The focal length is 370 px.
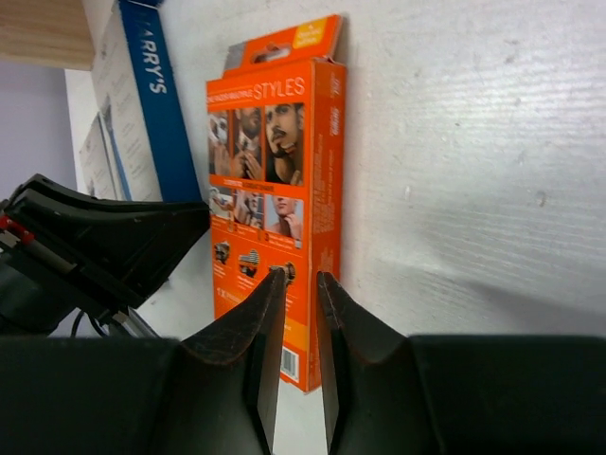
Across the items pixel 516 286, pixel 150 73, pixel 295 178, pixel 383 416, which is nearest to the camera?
pixel 383 416

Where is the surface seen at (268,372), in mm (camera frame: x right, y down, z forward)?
(-8, 35, 88)

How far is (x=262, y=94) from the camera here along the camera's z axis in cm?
19.4

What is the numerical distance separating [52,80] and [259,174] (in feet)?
2.01

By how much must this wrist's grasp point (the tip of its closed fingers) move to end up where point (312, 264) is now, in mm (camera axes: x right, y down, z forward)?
(9, 1, 37)

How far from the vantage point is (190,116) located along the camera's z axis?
0.30m

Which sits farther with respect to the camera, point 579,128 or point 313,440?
point 313,440

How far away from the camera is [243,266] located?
229mm

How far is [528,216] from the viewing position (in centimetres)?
13.3

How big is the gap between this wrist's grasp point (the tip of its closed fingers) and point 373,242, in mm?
54

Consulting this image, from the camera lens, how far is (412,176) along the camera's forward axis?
165 mm

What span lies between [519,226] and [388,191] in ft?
0.19

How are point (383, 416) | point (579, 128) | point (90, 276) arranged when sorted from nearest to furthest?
1. point (383, 416)
2. point (579, 128)
3. point (90, 276)

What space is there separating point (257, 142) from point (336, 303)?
0.12m

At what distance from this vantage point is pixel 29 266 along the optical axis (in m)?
0.22

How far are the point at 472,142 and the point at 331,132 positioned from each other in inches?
2.57

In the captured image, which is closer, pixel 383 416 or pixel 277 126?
pixel 383 416

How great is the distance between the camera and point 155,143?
28.8 centimetres

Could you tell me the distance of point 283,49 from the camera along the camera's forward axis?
0.656 ft

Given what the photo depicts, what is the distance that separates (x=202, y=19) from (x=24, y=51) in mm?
285

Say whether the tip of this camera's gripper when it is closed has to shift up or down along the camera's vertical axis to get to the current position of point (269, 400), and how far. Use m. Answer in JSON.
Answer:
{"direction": "down", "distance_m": 0.025}

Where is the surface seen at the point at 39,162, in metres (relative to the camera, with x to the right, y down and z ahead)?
(-0.448, -0.109, 0.630)

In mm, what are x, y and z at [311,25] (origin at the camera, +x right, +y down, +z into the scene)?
(6, -102, 188)

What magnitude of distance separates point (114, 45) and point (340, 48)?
9.12 inches

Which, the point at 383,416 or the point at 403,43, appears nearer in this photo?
the point at 383,416

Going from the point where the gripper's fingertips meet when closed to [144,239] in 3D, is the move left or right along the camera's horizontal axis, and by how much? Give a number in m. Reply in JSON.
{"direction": "left", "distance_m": 0.105}

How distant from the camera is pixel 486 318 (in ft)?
0.49
